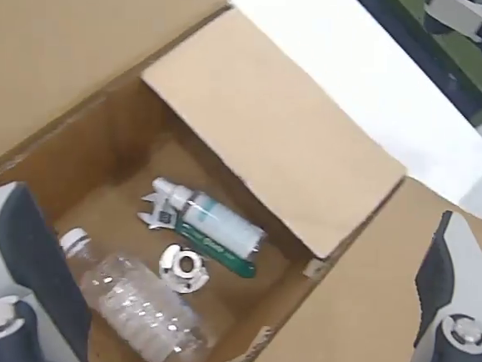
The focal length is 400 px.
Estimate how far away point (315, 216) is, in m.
0.328
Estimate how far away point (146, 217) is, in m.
0.454
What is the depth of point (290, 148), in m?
0.346
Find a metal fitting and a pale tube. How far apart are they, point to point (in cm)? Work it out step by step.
Metal fitting: pixel (183, 267), depth ≈ 44.4 cm
Pale tube: pixel (217, 222), depth ≈ 44.3 cm
Offset in the image plane ≈ 6.3 cm
Depth offset = 44.4 - 44.3 = 0.1 cm
Distance = √(offset in the image plane² + depth offset²) = √(6.3² + 0.1²) = 6.3 cm
